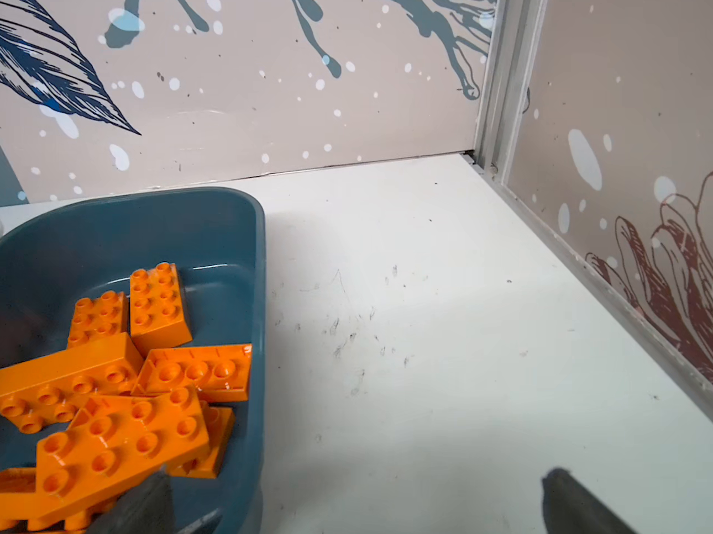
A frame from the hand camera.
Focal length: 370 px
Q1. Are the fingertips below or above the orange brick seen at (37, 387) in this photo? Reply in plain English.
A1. In the photo, the fingertips are below the orange brick seen at (37, 387).

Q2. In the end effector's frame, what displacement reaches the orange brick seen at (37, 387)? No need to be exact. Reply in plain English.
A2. Go 17 cm left, 5 cm down and 8 cm forward.

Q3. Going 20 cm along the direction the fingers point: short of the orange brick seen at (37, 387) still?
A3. No.

